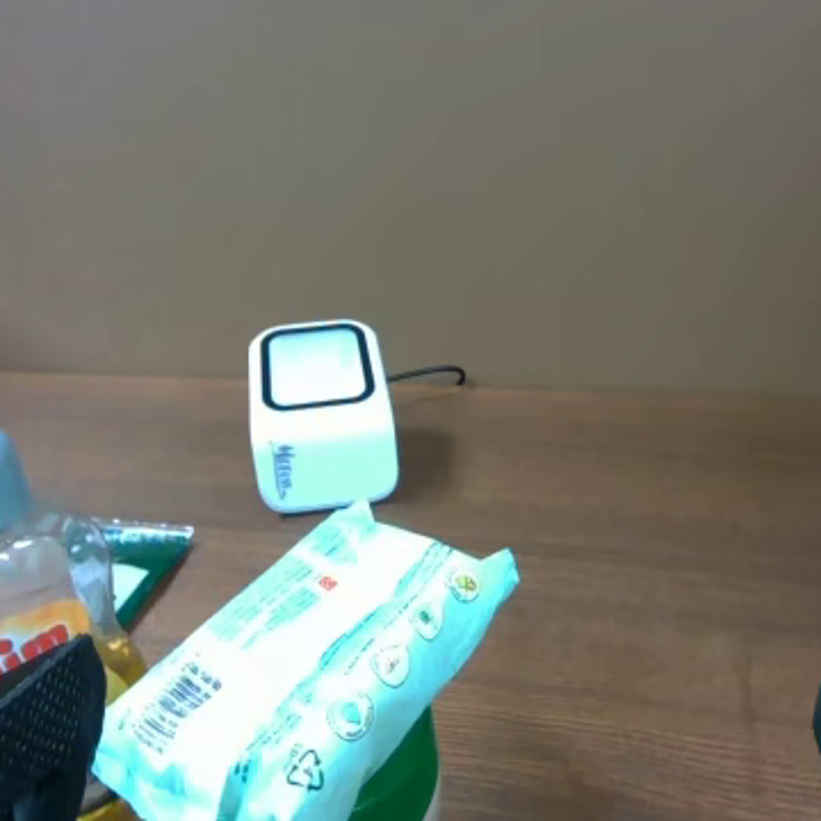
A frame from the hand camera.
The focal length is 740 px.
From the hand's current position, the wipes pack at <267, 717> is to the left.
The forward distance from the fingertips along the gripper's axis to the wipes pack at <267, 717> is 6.4 cm.
